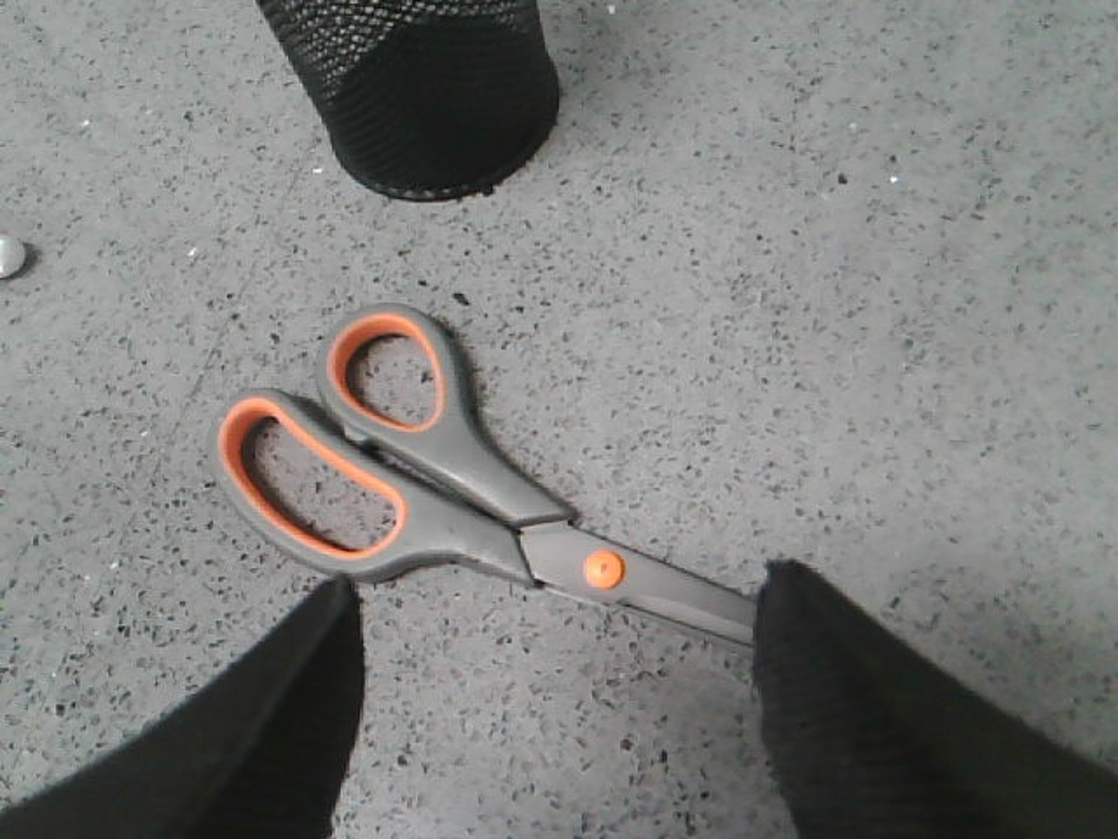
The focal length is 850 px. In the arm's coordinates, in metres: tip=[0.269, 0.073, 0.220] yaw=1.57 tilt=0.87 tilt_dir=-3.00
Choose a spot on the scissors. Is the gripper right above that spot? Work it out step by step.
Scissors: pixel (479, 514)
Spot straight below the gripper: (647, 734)
Gap right in the image ≈ -0.039 m
Gap up in the image ≈ 0.056 m
Image right, in the arm's axes = (cos(yaw), sin(yaw)) = (cos(1.57), sin(1.57)) = (0.001, 1.000)
Image up, in the arm's axes = (-sin(yaw), cos(yaw)) = (-1.000, 0.001)
Move = gap right × image right + gap up × image up = -0.039 × (0.001, 1.000) + 0.056 × (-1.000, 0.001) = (-0.056, -0.039) m
Target = tip + move = (0.269, 0.073) + (-0.056, -0.039) = (0.213, 0.034) m
Distance to move = √((-0.056)² + (-0.039)²) = 0.068 m
Lined up (within 0.02 m)? 0.068 ≥ 0.02, so no
